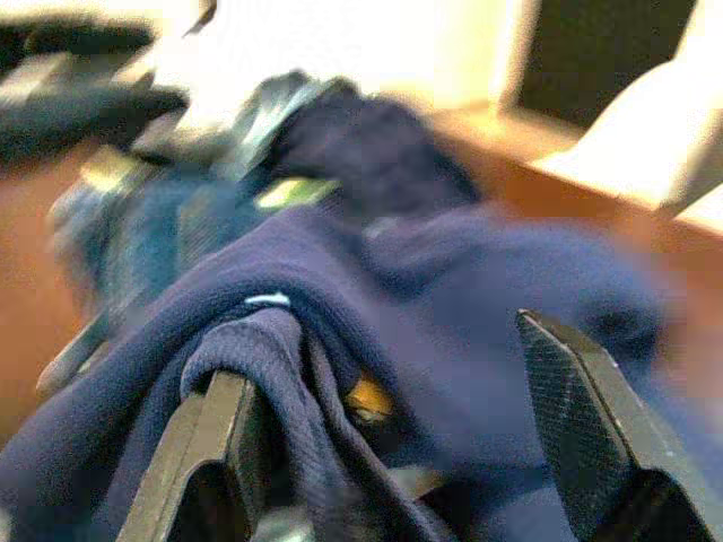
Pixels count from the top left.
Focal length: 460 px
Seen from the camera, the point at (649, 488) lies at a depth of 2.6 in.
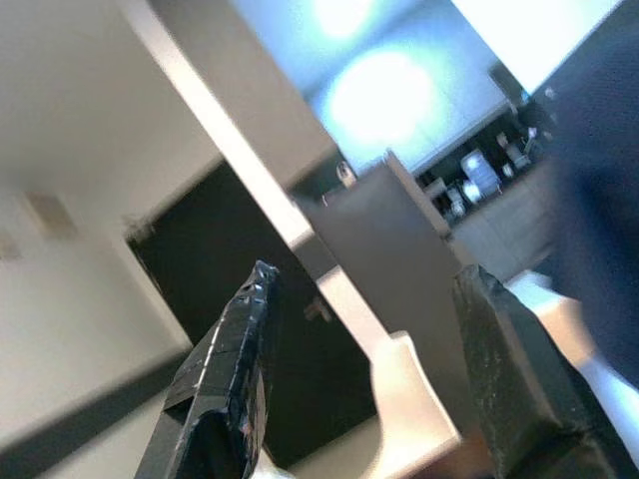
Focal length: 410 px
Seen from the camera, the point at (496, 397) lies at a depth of 3.1 in.
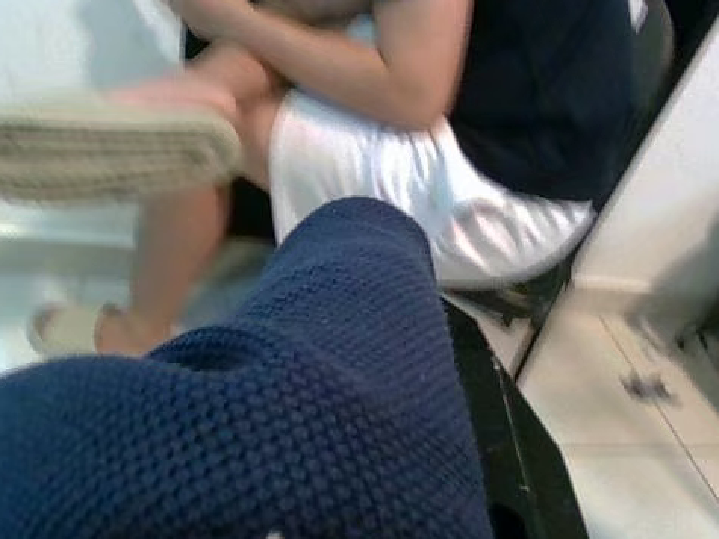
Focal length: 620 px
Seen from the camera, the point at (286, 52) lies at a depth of 26.7 in.
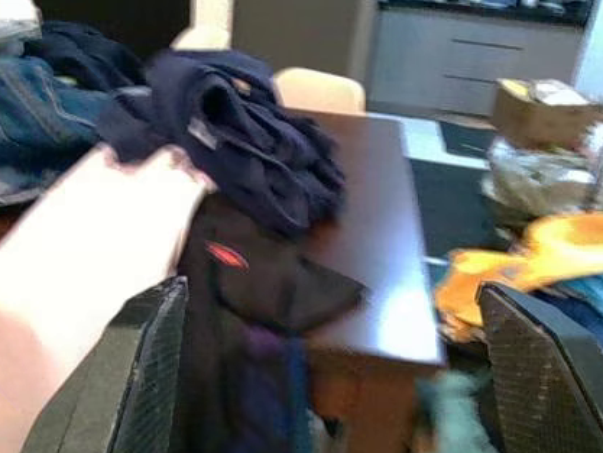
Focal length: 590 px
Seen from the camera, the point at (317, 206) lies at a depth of 22.4 in.
